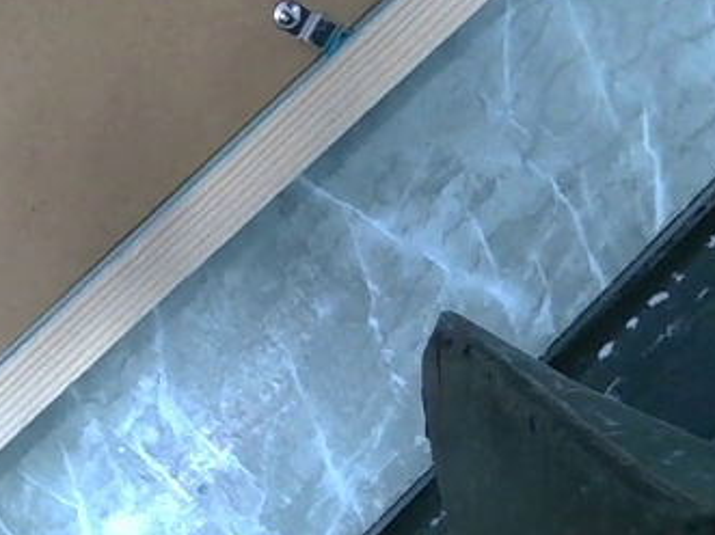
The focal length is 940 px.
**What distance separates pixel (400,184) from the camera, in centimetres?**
24.7 centimetres

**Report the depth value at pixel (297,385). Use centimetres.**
24.9 centimetres

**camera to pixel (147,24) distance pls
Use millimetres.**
224 millimetres

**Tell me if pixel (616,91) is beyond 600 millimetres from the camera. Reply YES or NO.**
NO

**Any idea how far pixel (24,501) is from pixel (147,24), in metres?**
0.128 metres

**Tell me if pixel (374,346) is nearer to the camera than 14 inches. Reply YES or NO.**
YES

